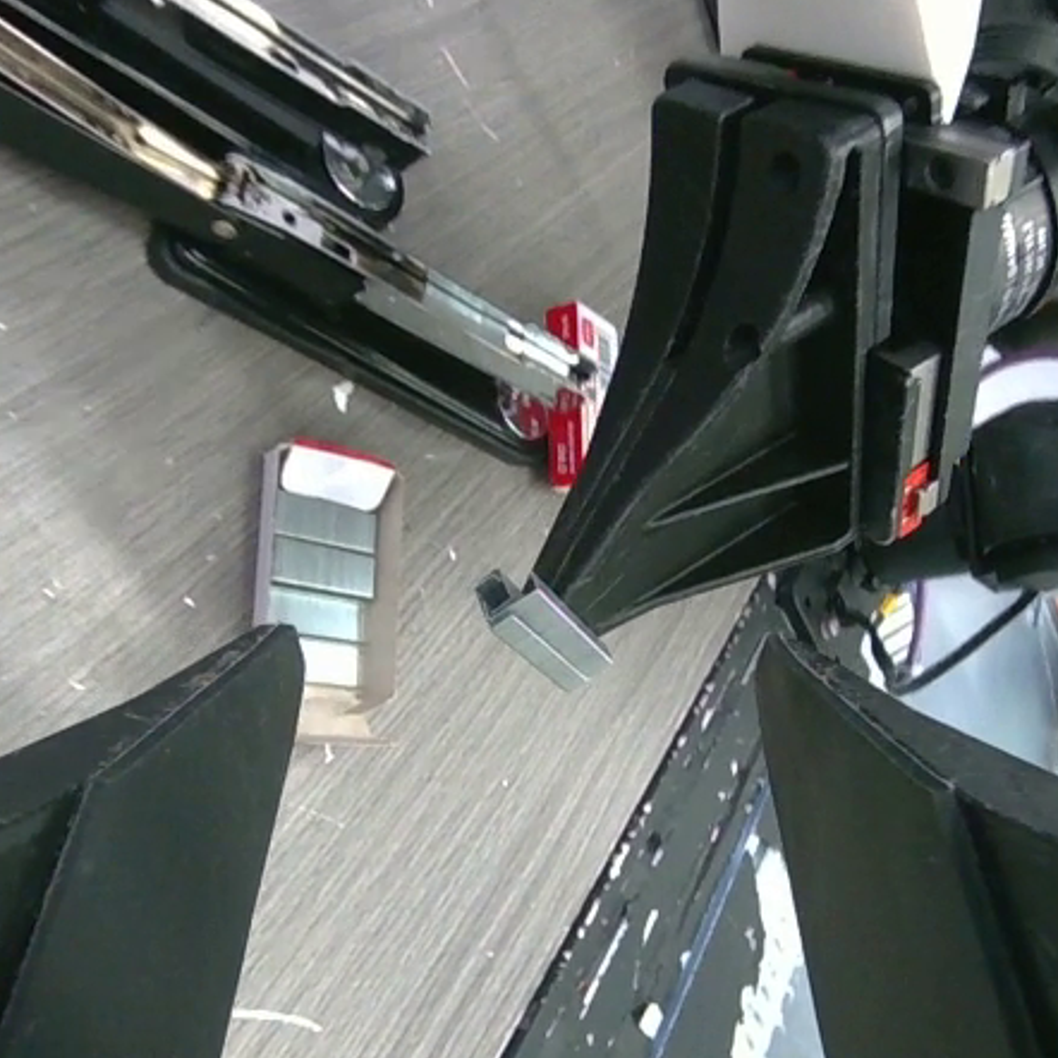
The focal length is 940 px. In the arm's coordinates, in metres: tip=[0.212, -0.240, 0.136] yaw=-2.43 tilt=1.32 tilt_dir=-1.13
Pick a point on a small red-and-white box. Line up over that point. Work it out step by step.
Small red-and-white box: at (573, 321)
Spot straight below the gripper: (164, 713)
Error right in the picture ≈ 0.119 m
Error up in the picture ≈ 0.151 m
Picture right, in the arm's axes = (cos(yaw), sin(yaw)) = (cos(-2.43), sin(-2.43)) = (-0.757, -0.653)
Picture up, in the arm's axes = (-sin(yaw), cos(yaw)) = (0.653, -0.757)
Move = error right · picture right + error up · picture up = 0.119 · (-0.757, -0.653) + 0.151 · (0.653, -0.757) = (0.009, -0.192) m
New position = tip + move = (0.212, -0.240) + (0.009, -0.192) = (0.221, -0.432) m
Distance to move = √(0.009² + (-0.192)²) = 0.192 m
Lined up already (within 0.02 m)? 0.192 ≥ 0.02, so no
